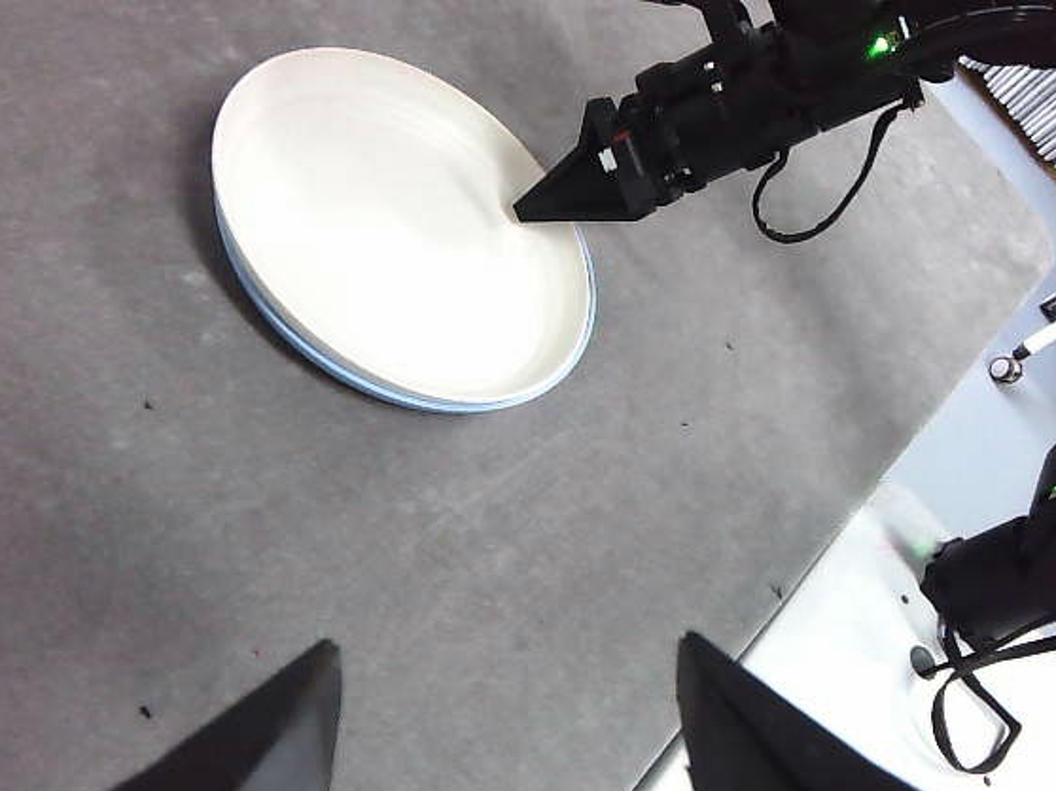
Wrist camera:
Can I get the width of the white plate near (369, 180)?
Answer: 21.0 centimetres.
In this picture, how far from the camera is the white plate near (369, 180)?
Answer: 46.2 centimetres.
